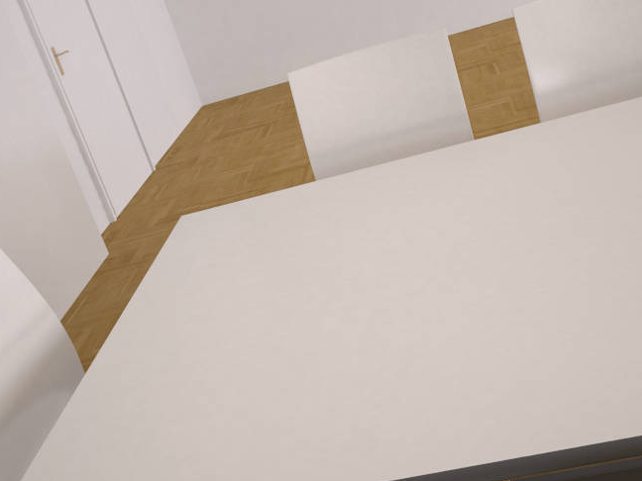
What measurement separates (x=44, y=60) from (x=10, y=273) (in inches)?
117

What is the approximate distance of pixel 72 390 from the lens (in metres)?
2.03

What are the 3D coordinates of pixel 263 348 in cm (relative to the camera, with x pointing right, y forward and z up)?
(-10, 151, -18)

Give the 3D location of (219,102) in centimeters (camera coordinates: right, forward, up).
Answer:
(-83, 710, 113)

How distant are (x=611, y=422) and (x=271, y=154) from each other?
14.0 ft

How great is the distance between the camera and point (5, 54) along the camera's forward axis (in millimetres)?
3913

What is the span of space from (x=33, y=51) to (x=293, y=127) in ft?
5.81

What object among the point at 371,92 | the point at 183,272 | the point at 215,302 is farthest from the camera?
the point at 371,92

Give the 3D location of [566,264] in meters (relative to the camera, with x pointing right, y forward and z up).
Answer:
(0.40, 1.45, -0.04)

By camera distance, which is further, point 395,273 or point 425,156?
point 425,156

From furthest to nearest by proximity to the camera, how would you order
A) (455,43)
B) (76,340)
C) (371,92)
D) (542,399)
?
(455,43), (76,340), (371,92), (542,399)

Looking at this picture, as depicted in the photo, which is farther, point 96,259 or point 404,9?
point 404,9

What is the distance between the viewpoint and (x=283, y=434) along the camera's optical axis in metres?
1.26

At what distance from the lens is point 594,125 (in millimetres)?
1993

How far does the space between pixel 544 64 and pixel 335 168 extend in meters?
0.66

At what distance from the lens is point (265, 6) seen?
6.80 m

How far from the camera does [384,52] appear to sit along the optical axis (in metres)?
2.52

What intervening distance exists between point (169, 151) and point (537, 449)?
17.2ft

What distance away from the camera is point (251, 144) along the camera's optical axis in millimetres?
5608

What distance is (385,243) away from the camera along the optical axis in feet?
5.73

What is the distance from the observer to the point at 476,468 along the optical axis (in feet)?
3.54

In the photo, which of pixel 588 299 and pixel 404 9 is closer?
pixel 588 299

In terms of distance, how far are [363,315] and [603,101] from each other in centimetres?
128
